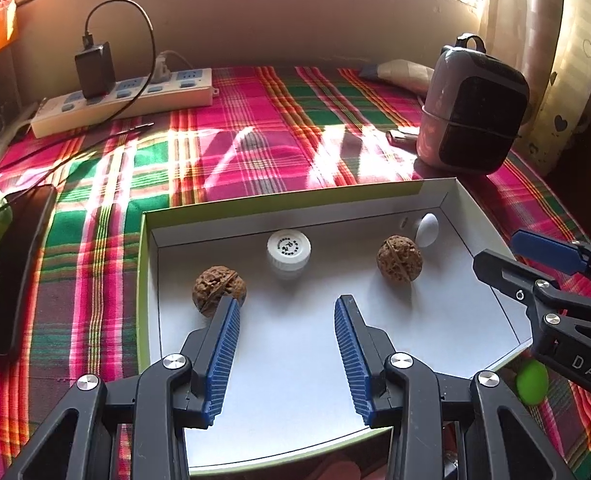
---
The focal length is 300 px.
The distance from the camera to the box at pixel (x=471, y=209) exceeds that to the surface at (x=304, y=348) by 5.0 cm.
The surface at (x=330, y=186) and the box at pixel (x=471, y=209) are 12.1 cm apart.
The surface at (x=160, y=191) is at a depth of 22.4 cm.
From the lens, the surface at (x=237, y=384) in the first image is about 14.3 cm away.
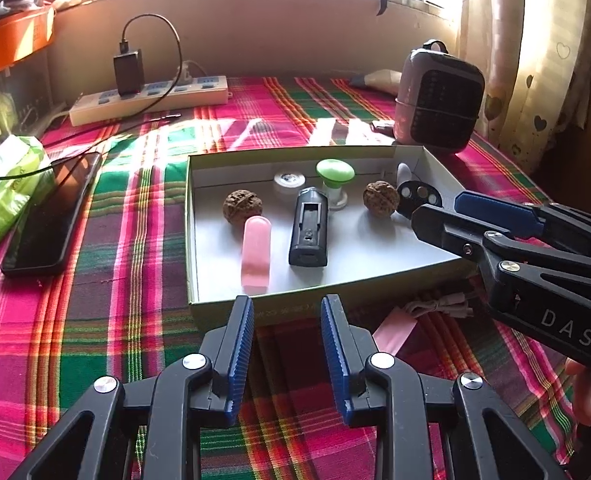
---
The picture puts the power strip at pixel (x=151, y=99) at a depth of 35.7 cm.
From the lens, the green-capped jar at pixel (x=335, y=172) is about 24.2 cm away.
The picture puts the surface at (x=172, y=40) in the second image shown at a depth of 43.4 cm.
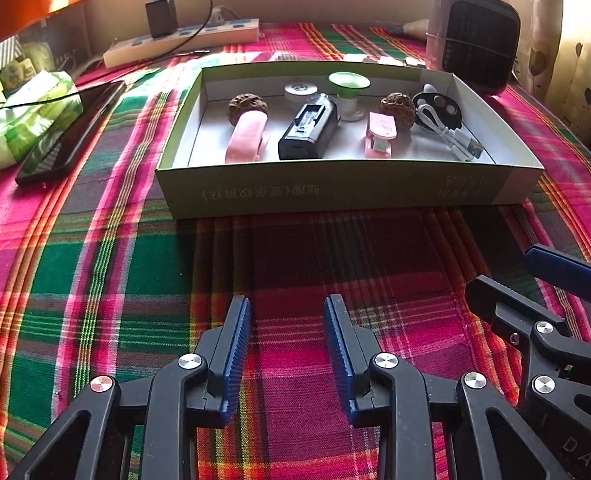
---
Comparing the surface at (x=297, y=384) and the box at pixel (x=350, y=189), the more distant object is the box at pixel (x=350, y=189).
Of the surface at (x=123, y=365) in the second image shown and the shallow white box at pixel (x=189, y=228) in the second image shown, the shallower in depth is the surface at (x=123, y=365) in the second image shown.
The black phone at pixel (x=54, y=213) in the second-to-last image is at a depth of 20.7 cm.
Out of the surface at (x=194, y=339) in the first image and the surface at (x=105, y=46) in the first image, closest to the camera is the surface at (x=194, y=339) in the first image.
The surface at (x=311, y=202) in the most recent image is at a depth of 15.5 cm.
